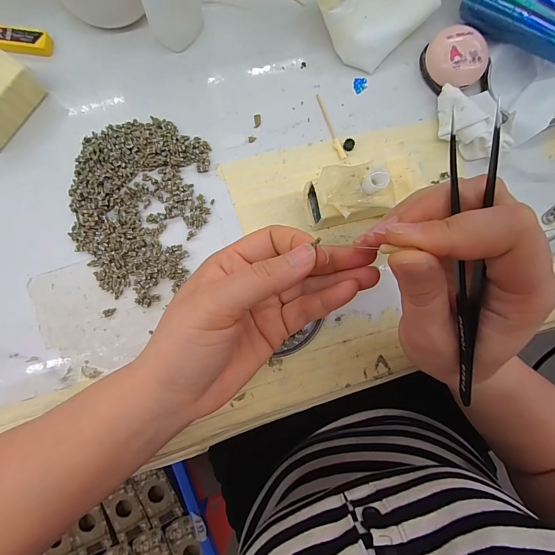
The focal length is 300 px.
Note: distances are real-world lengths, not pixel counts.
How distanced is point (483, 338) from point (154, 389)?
0.518 ft

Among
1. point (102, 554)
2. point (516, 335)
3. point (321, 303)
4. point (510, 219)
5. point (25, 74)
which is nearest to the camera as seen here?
point (510, 219)

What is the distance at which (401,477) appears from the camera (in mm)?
224

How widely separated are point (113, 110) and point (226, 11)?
0.128m

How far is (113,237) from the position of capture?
227 millimetres

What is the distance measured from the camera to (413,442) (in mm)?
301

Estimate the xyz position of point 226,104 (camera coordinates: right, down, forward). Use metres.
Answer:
(-0.042, -0.142, 0.248)

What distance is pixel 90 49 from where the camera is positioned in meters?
0.243

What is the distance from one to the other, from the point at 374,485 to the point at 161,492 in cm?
39.5

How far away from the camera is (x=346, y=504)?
0.215 metres

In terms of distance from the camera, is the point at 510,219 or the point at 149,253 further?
the point at 149,253

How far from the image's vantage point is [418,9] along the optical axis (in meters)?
0.248

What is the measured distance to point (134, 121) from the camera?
237 mm

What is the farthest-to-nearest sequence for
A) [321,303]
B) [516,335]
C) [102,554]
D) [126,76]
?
1. [102,554]
2. [126,76]
3. [321,303]
4. [516,335]

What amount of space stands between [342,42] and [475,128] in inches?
4.97

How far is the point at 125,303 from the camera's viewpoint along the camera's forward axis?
0.228 m

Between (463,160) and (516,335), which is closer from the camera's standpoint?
(516,335)

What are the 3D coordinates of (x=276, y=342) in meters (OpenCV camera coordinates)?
(0.000, 0.041, 0.187)

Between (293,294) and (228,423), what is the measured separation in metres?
0.111

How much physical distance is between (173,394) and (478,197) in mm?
164

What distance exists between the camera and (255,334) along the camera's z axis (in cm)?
18.5

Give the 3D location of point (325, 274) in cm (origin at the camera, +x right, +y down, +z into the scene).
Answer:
(2.8, -0.2, 17.6)

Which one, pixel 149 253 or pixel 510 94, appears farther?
pixel 510 94
